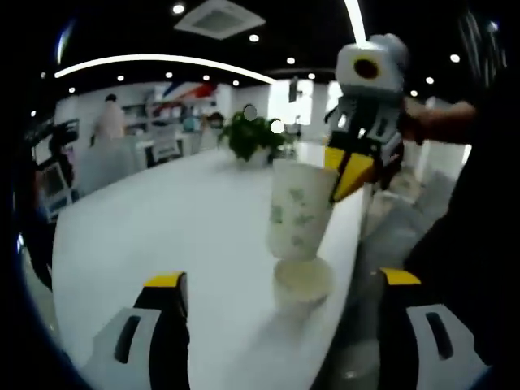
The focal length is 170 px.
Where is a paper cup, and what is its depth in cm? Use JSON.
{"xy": [302, 186], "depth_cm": 13.5}
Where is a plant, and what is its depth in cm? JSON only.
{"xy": [248, 136], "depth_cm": 75.3}
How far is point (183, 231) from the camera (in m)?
0.398
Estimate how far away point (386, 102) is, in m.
0.140
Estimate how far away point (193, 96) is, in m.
4.375
